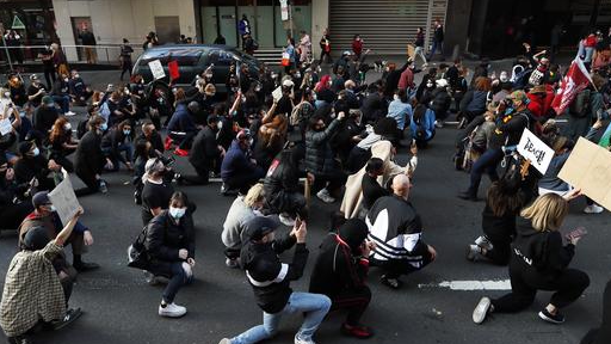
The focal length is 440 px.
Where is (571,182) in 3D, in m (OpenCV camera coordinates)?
(2.96, 0.11, 5.08)

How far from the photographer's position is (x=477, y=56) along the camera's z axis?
19.7 metres

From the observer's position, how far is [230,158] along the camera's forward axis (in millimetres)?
7368

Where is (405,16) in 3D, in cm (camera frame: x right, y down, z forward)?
(479, -751, 2132)

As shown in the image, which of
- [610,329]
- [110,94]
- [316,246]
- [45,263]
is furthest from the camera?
[110,94]

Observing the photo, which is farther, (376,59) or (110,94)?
(376,59)

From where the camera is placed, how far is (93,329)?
4.84 meters

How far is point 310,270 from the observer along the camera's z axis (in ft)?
19.3

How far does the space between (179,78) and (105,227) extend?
25.4 feet

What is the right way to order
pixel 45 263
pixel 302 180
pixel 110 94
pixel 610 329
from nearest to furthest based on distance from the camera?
1. pixel 610 329
2. pixel 45 263
3. pixel 302 180
4. pixel 110 94

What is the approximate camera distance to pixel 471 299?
5.35 meters

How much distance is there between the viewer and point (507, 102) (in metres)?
8.22

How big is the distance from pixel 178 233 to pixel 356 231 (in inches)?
80.3

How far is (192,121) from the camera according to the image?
9.45 meters

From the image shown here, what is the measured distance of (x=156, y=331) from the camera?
482 cm

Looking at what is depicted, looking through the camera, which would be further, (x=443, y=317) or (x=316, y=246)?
(x=316, y=246)

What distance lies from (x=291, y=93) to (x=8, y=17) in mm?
18078

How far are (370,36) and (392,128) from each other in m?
15.6

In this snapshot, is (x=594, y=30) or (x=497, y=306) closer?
(x=497, y=306)

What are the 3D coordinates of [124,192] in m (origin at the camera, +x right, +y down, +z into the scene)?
(-3.39, 0.39, 8.19)

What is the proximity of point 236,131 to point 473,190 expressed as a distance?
4.43 meters

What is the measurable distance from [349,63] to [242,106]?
18.9 feet

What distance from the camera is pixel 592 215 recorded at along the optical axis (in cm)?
728
